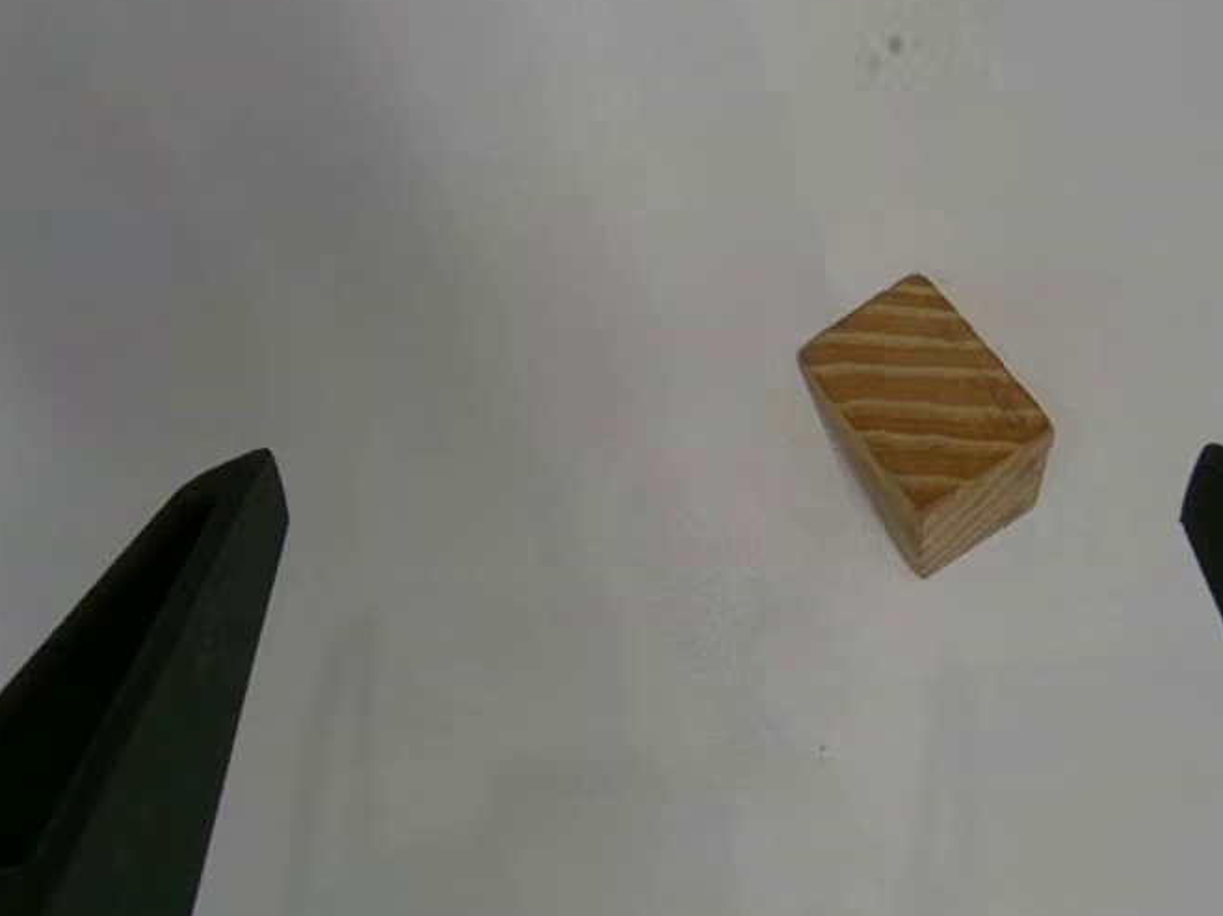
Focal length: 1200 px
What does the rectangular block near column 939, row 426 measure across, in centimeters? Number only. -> 2.8
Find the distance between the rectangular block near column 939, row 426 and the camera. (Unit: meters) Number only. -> 0.187
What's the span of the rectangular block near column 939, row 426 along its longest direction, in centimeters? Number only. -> 4.4
